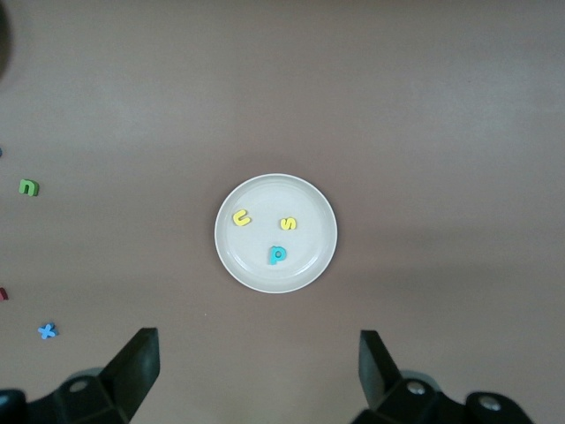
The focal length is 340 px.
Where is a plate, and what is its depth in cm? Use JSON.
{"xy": [275, 231], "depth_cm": 56.9}
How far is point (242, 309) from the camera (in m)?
0.60
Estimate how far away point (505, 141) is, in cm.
55.6
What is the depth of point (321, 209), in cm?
55.7
